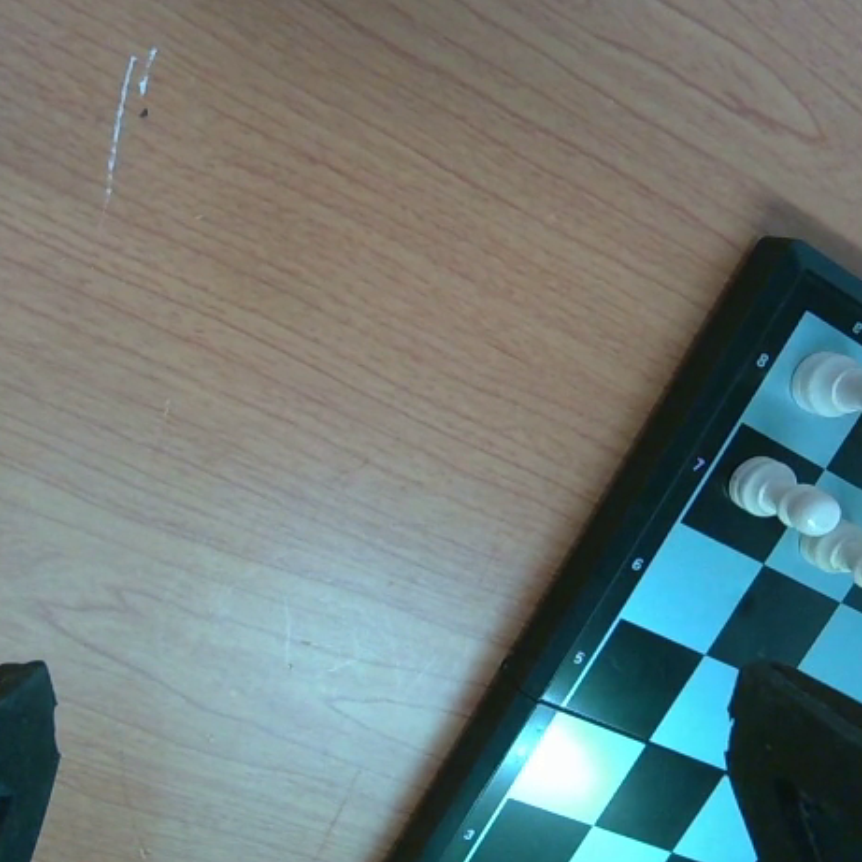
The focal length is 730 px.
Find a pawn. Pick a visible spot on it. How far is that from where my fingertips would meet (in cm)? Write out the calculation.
Where the fingertips would meet: at (392, 708), depth ~ 9.5 cm
Pawn: at (761, 487), depth ~ 19.1 cm
Ahead = object depth - fingertip depth = 19.1 - 9.5 = 9.6 cm
Right of the fingertips ~ 9.8 cm
Down from the fingertips ~ -2.3 cm
Total distance = sqrt(ahead**2 + right**2 + down**2) = sqrt(9.6**2 + 9.8**2 + (-2.3)**2) = 13.9 cm
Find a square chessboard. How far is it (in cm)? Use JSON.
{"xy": [584, 778], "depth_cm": 22.0}
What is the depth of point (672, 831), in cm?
23.1
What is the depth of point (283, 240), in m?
0.180
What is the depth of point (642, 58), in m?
0.181
